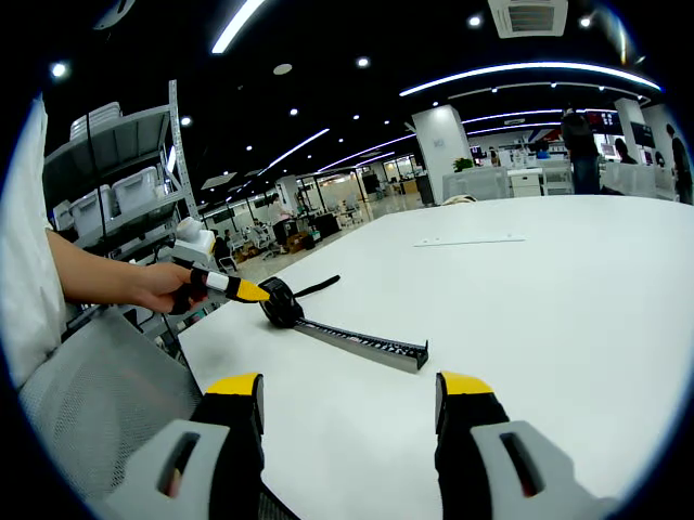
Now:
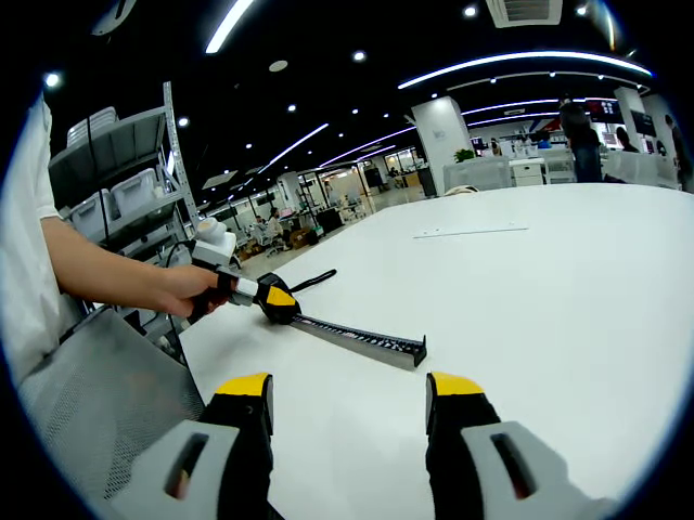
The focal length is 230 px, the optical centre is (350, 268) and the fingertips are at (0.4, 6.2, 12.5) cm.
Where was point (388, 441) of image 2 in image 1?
[389, 444]
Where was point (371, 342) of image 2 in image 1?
[375, 346]
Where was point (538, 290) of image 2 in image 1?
[535, 299]
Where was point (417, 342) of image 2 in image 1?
[420, 347]
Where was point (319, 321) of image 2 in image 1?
[322, 325]
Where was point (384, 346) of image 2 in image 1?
[388, 350]
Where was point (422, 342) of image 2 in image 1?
[424, 347]
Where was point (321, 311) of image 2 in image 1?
[325, 316]
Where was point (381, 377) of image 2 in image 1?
[382, 380]
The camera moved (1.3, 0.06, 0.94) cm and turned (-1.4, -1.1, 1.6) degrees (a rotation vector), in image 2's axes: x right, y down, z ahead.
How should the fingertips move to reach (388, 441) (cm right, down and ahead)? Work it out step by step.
Match in image 1: (389, 444)
Lens distortion: too large to triangulate
Estimated depth ≈ 13.9 cm
Right of the camera ≈ 3.0 cm
Down from the camera ≈ 13.4 cm
From the fingertips = (right, down, depth) - fingertips = (3.0, 13.4, 13.9) - (0.4, 6.2, 12.5) = (2.6, 7.2, 1.4) cm
If I closed now, would that point be between the fingertips? no
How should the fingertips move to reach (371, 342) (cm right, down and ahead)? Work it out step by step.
Match in image 1: (375, 346)
Lens distortion: too large to triangulate
Estimated depth ≈ 24.8 cm
Right of the camera ≈ 2.4 cm
Down from the camera ≈ 8.4 cm
From the fingertips = (right, down, depth) - fingertips = (2.4, 8.4, 24.8) - (0.4, 6.2, 12.5) = (2.0, 2.2, 12.3) cm
If I closed now, would that point be between the fingertips? no
